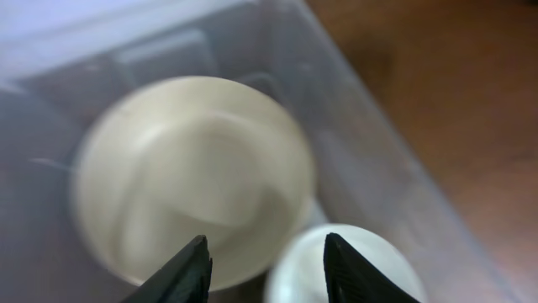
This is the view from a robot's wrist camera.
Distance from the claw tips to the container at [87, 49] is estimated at 266 millimeters.
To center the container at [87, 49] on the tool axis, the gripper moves 171 millimeters to the left and 47 millimeters up.
